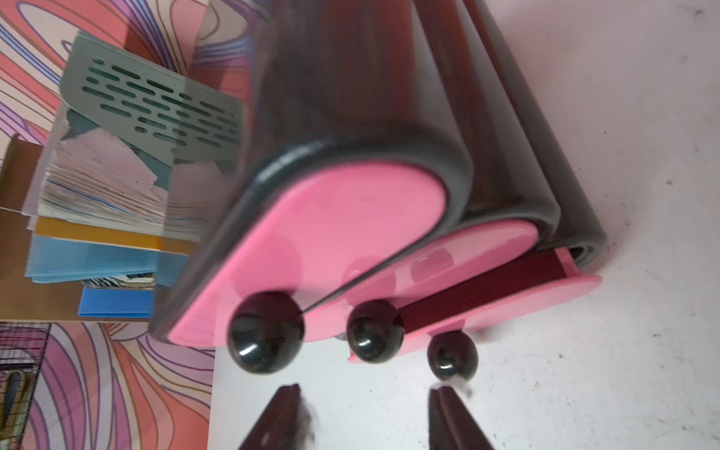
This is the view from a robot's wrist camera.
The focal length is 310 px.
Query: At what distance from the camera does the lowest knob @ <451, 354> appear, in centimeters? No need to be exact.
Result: It's roughly 18 cm from the lens.
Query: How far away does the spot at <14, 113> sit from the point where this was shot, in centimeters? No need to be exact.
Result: I'd say 49 cm.
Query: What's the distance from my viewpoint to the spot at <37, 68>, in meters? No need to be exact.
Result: Maybe 0.43 m.
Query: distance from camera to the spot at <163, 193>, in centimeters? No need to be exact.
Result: It's roughly 35 cm from the lens.
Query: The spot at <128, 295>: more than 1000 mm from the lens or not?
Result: no
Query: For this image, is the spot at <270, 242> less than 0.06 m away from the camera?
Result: no
